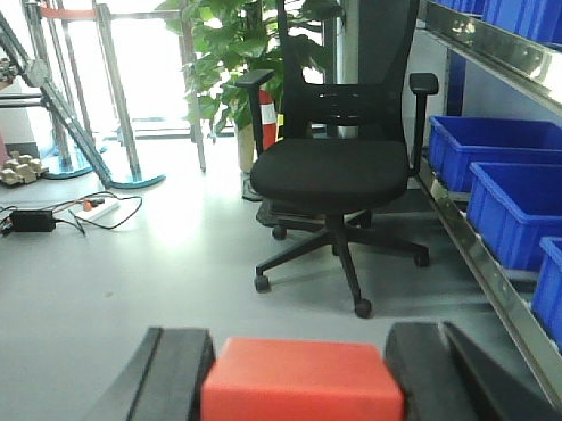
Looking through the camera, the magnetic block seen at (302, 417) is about 0.3 feet away.
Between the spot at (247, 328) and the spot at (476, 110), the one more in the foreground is the spot at (247, 328).
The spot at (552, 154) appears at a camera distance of 5.4 feet.
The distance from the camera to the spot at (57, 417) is 4.7 feet.
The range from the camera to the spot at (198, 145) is 9.3 feet.
